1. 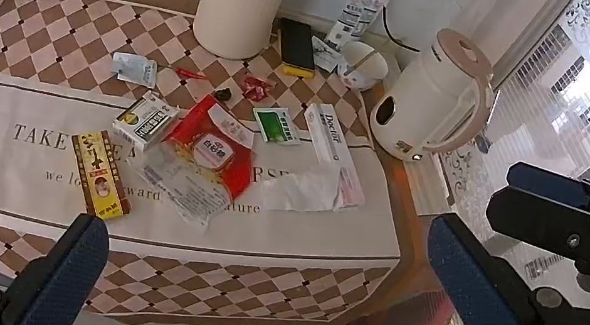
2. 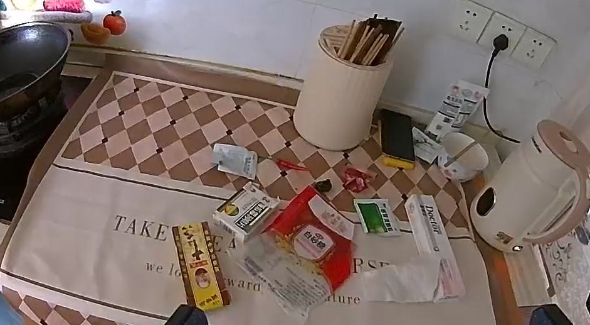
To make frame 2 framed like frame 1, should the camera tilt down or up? down
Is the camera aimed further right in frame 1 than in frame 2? yes
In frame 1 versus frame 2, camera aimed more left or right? right
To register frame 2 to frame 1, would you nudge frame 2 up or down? up
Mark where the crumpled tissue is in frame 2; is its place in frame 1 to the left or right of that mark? left
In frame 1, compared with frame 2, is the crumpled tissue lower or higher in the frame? higher
